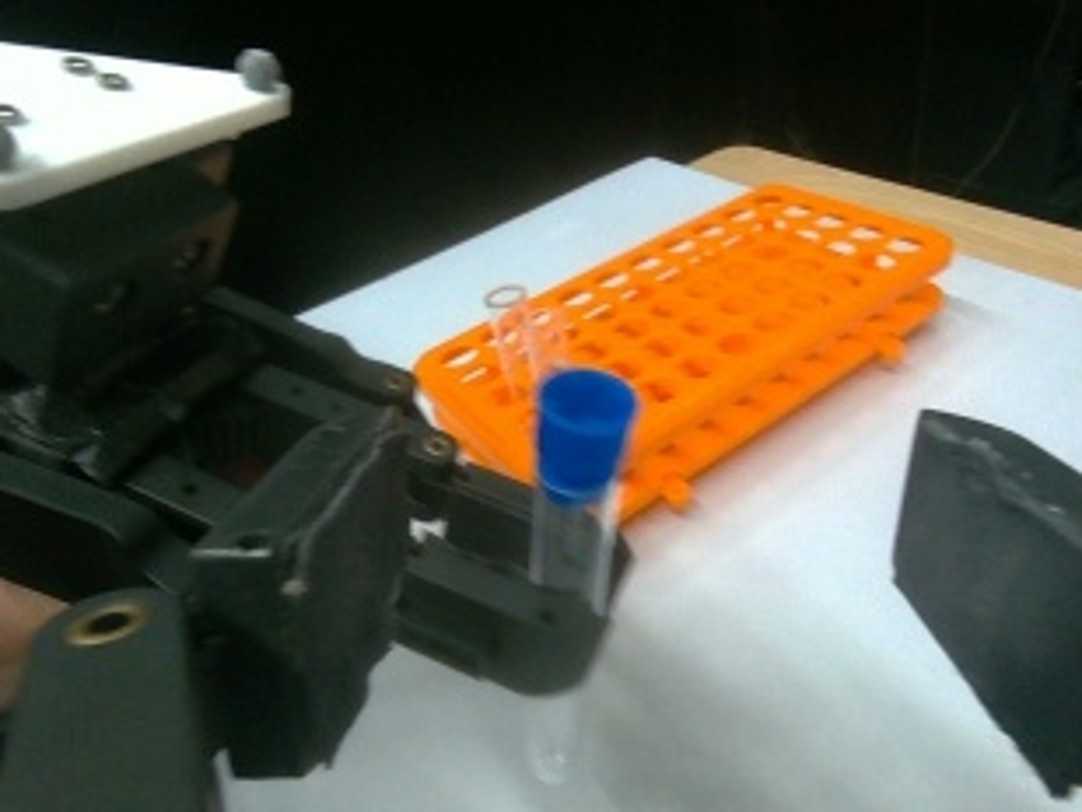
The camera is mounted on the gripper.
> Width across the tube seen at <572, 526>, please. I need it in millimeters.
13 millimeters.
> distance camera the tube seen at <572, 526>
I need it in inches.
5.1 inches.
